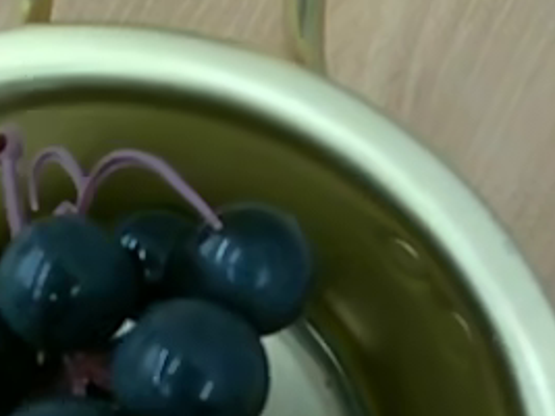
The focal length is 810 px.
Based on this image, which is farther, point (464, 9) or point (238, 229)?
point (464, 9)

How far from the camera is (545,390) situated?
12.6 centimetres

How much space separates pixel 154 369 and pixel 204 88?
5.2cm

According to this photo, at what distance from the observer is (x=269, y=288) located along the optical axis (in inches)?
4.69

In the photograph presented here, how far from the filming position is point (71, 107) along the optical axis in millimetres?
142

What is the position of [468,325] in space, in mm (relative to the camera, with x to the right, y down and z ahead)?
(31, 20, 136)

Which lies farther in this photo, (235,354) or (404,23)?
(404,23)

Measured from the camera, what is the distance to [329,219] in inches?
5.98

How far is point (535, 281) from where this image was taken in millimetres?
132

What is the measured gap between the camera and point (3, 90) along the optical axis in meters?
0.137

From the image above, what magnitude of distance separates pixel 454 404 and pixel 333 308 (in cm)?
3.8

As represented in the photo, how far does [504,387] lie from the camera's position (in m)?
0.131

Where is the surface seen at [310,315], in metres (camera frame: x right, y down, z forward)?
(0.007, 0.025, 0.189)

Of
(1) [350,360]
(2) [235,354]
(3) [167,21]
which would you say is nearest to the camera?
(2) [235,354]

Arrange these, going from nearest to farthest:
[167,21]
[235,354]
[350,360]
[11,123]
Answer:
[235,354], [11,123], [350,360], [167,21]

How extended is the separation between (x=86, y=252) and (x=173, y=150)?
40mm

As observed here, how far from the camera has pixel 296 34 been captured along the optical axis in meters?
0.146

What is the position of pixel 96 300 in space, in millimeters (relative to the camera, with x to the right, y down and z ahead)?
(-26, 13, 112)

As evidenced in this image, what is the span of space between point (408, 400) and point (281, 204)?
0.049 meters

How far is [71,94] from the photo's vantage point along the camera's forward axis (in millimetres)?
140

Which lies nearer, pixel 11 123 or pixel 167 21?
pixel 11 123

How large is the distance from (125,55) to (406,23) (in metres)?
0.108
